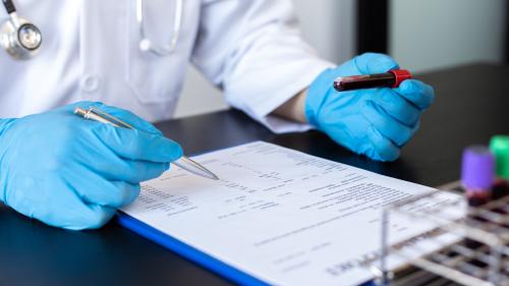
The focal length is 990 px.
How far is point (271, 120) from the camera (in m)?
1.096
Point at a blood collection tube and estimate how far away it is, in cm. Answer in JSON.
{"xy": [476, 182], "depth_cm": 64.4}
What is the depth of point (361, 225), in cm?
77.2
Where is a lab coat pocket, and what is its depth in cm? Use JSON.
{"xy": [155, 76], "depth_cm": 120.6}
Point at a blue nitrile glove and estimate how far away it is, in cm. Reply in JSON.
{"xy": [368, 109], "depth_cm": 98.4}
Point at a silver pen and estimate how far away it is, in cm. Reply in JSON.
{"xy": [123, 124], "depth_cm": 84.1}
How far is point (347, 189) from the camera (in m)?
0.849
